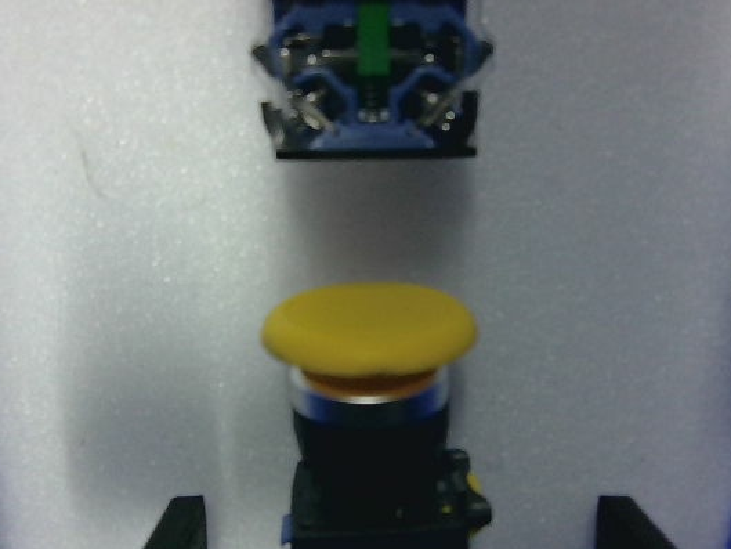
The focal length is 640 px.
**Question:** Please tell me whether the spot at <550, 79> or the spot at <372, 358> is farther from the camera.
**Answer:** spot at <550, 79>

**Question:** what depth is the yellow-capped button at <368, 332> at
Use inches. Leave out the unit.
**Answer:** 4.4

**Question:** Calculate the distance from the yellow-capped button at <368, 332> to the spot at <183, 253>. Use inches. Leave out the unit.
**Answer:** 1.8

**Question:** i need the depth for the spot at <250, 118>
Use inches. Leave out the unit.
**Answer:** 5.0

**Question:** Seen from the camera, which is farther off, the spot at <290, 336> or the spot at <596, 445>?
**Answer:** spot at <596, 445>

**Question:** What's the z-distance of the spot at <183, 253> from the camera? Use inches. Leave out the unit.
**Answer:** 5.2

**Question:** Can you tell how far the spot at <39, 248> is from the camera? Use inches. Leave out the unit.
**Answer:** 5.1

